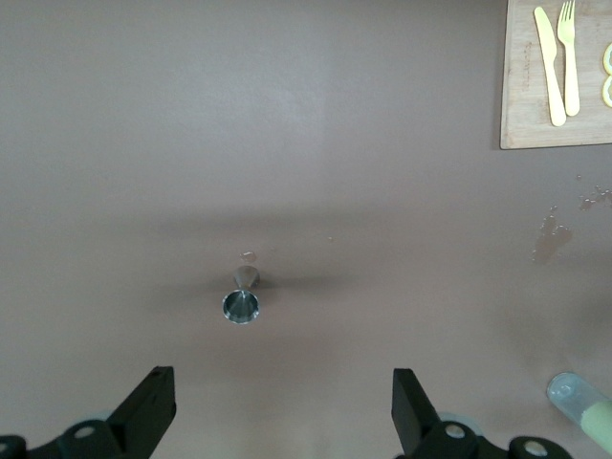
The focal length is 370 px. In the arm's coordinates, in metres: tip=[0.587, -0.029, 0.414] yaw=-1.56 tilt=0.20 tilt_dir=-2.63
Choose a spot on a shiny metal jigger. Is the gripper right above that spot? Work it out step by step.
Shiny metal jigger: at (241, 305)
Going straight down, the gripper lands at: (275, 204)
Error right in the image ~ -0.052 m
Error up in the image ~ -0.120 m
Image right, in the arm's axes = (cos(yaw), sin(yaw)) = (cos(-1.56), sin(-1.56)) = (0.011, -1.000)
Image up, in the arm's axes = (-sin(yaw), cos(yaw)) = (1.000, 0.011)
Move = error right * image right + error up * image up = -0.052 * (0.011, -1.000) + (-0.120) * (1.000, 0.011) = (-0.121, 0.051) m
Target = tip + move = (0.587, -0.029) + (-0.121, 0.051) = (0.466, 0.022) m
Distance to move = sqrt((-0.121)**2 + 0.051**2) = 0.131 m
Lined up (within 0.02 m)? 0.131 >= 0.02, so no
